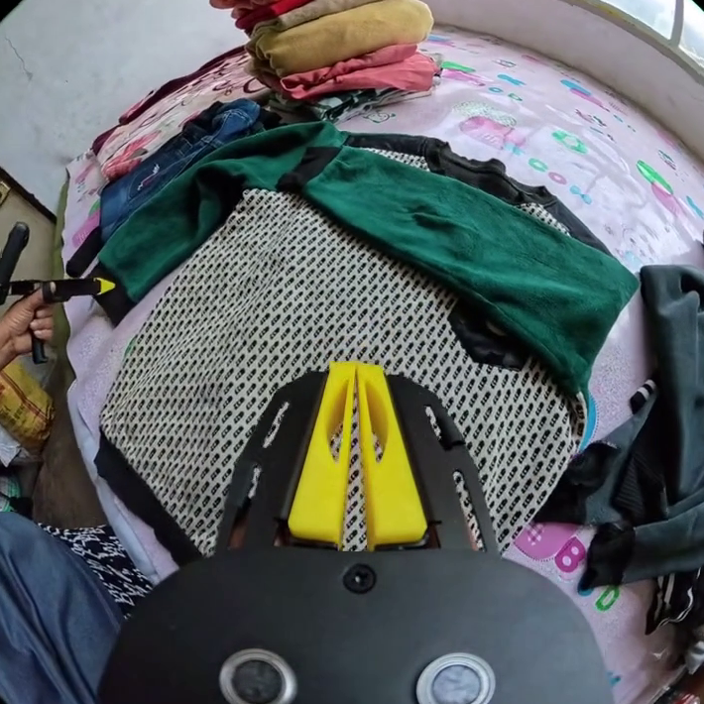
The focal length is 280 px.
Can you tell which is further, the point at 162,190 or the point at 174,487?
the point at 162,190

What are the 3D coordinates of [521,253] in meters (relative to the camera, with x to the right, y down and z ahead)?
(0.260, -0.154, 0.369)

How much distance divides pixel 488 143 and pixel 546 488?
2.293 feet

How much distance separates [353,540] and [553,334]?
36.6cm

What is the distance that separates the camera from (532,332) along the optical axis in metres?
0.316

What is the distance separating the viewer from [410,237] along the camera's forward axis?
388 mm

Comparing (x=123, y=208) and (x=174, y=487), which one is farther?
(x=123, y=208)

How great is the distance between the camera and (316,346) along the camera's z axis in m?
0.362

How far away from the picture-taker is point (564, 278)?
0.339 metres

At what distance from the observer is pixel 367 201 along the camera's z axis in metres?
0.431

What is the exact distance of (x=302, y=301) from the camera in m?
0.381

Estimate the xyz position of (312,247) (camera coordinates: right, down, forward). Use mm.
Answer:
(-60, -159, 405)

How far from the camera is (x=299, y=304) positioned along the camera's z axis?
38.3 cm

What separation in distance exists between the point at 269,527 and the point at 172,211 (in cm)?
62.0

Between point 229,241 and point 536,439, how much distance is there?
1.803ft

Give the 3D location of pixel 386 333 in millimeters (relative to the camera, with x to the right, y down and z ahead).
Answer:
(44, -24, 358)

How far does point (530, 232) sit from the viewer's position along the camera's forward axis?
1.236 feet

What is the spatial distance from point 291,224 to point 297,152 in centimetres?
23.4

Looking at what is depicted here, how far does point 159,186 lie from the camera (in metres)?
0.444

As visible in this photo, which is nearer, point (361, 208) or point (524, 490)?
point (524, 490)

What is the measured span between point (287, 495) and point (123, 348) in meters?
0.543
